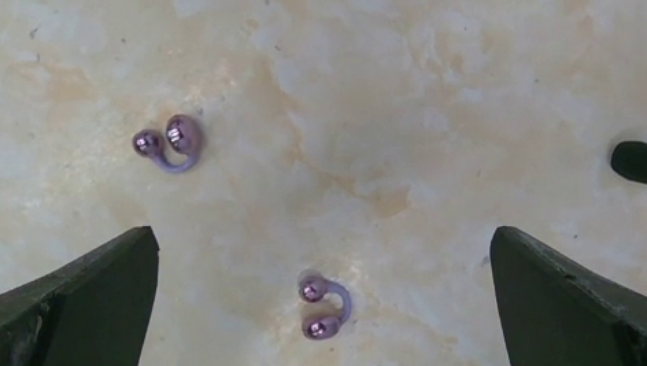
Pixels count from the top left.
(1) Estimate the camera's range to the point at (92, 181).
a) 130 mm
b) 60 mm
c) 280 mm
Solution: c) 280 mm
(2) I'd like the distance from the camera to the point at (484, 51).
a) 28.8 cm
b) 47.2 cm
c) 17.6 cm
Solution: a) 28.8 cm
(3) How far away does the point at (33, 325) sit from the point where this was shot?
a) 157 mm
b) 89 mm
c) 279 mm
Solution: b) 89 mm
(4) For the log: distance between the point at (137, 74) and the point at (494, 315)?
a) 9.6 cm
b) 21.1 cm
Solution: b) 21.1 cm
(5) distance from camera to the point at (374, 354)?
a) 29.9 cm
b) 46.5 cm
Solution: a) 29.9 cm
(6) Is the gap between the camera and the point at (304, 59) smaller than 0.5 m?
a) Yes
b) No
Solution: a) Yes
